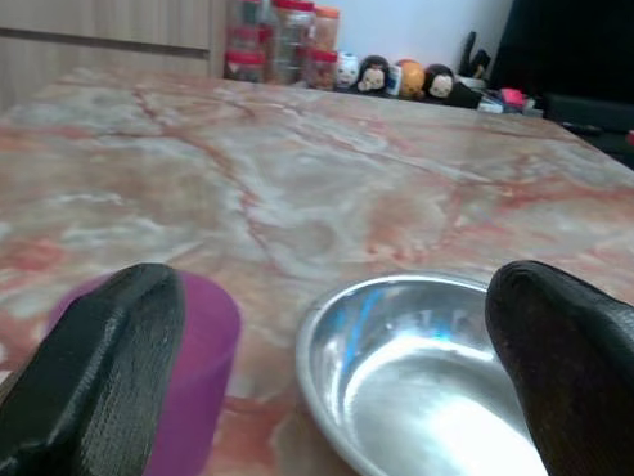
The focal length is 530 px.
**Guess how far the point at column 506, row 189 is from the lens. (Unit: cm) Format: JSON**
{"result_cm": 62.0}

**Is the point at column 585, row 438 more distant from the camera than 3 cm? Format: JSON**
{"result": true}

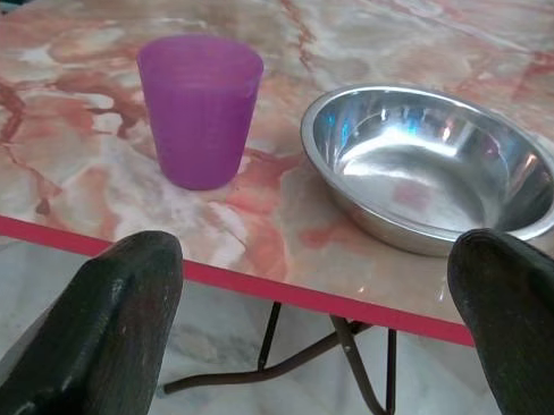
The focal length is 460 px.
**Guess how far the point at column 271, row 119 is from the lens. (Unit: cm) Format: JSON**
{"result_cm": 38.2}

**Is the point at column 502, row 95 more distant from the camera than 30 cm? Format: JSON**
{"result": true}

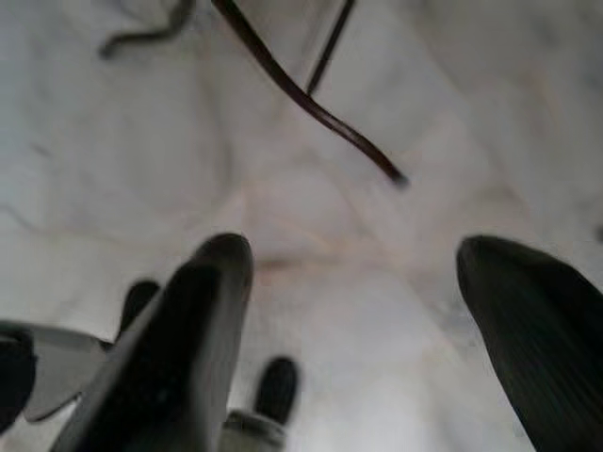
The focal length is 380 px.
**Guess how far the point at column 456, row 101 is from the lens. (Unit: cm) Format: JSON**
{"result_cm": 81.1}

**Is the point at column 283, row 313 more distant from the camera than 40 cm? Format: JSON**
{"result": true}

